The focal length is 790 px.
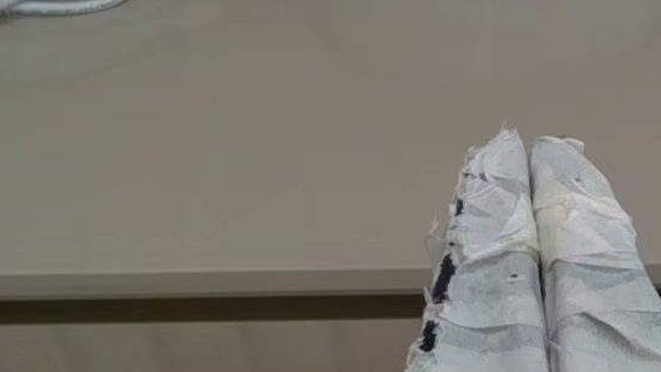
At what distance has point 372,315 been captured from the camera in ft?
1.262

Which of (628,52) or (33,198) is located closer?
(33,198)

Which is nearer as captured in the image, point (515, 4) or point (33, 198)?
point (33, 198)

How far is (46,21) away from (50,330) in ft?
0.725

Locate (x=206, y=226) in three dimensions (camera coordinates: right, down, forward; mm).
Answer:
(-57, 20, 397)

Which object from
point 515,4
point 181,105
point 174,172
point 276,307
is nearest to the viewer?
point 276,307

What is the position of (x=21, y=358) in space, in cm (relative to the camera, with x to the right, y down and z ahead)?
(-15.4, 8.8, 42.9)

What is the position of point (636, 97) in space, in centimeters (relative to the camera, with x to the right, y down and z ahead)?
(17.8, -5.2, 43.8)

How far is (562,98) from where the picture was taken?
0.443 meters

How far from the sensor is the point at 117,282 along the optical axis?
0.385 metres

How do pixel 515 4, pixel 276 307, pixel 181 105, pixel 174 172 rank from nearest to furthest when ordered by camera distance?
1. pixel 276 307
2. pixel 174 172
3. pixel 181 105
4. pixel 515 4

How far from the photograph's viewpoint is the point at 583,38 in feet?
1.584

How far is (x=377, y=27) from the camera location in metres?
0.506

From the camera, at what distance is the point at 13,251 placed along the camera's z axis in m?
0.400

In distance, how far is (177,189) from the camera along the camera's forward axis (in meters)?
0.417

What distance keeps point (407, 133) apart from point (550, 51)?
116 millimetres

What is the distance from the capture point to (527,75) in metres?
0.460

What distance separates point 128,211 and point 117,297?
0.043 m

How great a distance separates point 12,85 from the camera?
49.3 cm

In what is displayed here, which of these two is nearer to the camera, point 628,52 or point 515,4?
point 628,52

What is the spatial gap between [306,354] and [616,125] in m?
0.209

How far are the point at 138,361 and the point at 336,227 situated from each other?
12.7 cm

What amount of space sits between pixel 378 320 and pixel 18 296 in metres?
0.169
